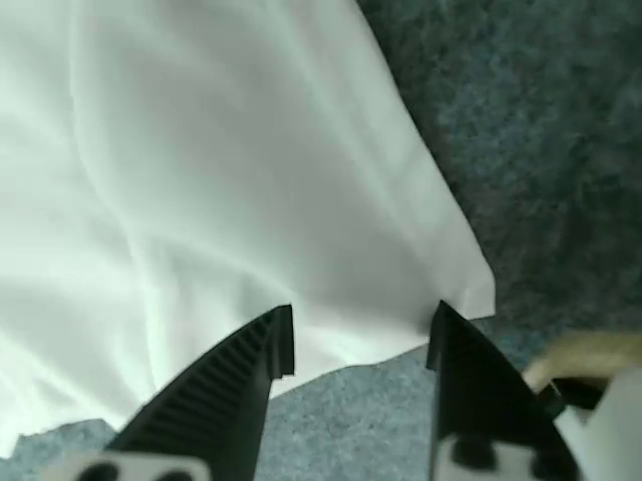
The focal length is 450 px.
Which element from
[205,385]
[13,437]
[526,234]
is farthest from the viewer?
[13,437]

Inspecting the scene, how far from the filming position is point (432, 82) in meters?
0.107

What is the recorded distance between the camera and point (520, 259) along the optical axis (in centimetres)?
12.0

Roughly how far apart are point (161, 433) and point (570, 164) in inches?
4.26

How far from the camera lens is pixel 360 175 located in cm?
11.7

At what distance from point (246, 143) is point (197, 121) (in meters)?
0.013

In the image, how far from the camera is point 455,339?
10.7 cm

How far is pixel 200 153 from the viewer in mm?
118

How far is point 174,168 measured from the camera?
119 millimetres

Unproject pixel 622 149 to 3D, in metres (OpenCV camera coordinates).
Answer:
(0.072, -0.022, 0.108)

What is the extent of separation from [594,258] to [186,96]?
0.112 metres

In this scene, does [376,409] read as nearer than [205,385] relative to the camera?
No

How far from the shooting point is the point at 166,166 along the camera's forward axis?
0.392 ft

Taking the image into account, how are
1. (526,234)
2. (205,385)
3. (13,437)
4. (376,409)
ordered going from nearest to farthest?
(205,385) < (526,234) < (376,409) < (13,437)

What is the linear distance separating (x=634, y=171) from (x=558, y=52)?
0.113 feet

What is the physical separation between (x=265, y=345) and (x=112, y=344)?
6.0cm

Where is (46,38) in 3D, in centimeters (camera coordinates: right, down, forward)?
(-6.6, -4.9, 11.0)

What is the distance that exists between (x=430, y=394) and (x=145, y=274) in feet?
0.299

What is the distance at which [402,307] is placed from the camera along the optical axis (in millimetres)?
126

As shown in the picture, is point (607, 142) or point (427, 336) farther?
point (427, 336)

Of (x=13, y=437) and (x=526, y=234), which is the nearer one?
(x=526, y=234)

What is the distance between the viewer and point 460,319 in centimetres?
11.8

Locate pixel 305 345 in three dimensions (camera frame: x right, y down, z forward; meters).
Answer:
(-0.004, 0.030, 0.132)
